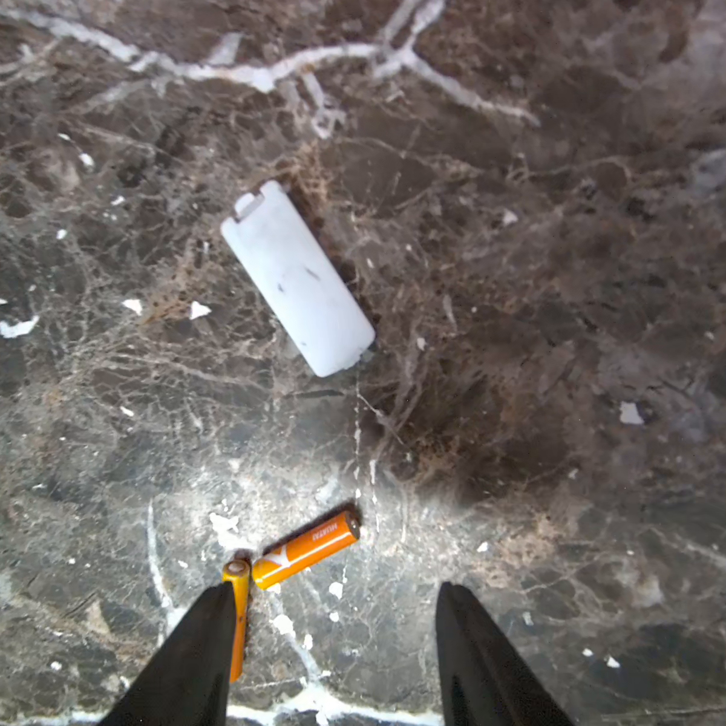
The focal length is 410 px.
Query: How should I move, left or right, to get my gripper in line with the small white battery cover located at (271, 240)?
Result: left
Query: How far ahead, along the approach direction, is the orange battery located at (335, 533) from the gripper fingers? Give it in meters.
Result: 0.042 meters
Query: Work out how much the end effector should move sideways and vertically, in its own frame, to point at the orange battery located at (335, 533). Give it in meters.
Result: right: 0.002 meters, down: 0.022 meters
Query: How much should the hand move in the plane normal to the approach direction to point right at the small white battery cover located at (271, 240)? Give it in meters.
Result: left: 0.019 meters, up: 0.064 meters
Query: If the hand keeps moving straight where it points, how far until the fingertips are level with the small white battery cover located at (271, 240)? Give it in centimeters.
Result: 7.9 centimeters
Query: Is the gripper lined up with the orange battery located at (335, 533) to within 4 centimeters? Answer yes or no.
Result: yes
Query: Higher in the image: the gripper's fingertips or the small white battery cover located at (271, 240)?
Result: the small white battery cover located at (271, 240)
